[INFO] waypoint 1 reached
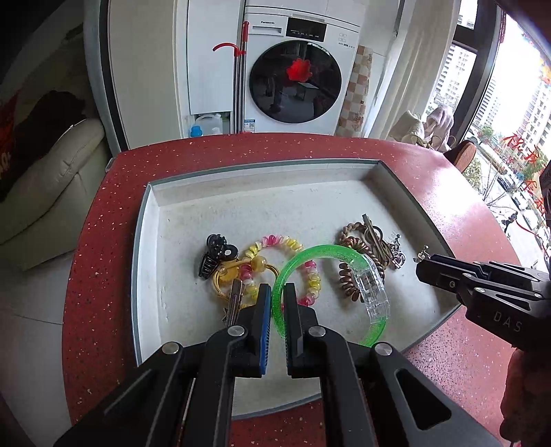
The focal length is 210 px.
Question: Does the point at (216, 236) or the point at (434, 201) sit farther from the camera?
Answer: the point at (434, 201)

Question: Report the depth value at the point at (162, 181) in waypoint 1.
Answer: 0.186 meters

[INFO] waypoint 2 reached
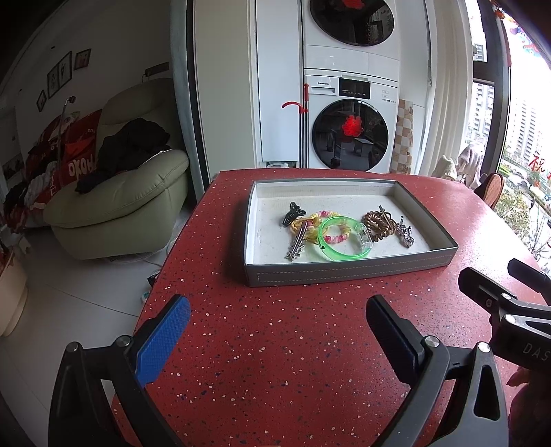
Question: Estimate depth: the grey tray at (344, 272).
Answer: 0.222 meters

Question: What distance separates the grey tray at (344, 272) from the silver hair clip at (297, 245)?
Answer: 0.075 meters

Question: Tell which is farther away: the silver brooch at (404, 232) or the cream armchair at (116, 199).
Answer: the cream armchair

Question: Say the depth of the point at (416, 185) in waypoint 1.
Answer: 0.298 meters

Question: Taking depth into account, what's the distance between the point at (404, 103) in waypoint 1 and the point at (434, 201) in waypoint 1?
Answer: 0.943 meters

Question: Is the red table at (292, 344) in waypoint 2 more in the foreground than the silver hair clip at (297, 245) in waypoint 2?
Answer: yes

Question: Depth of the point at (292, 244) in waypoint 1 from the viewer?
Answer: 0.184 meters

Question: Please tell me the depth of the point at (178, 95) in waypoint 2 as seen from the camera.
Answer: 0.783 meters

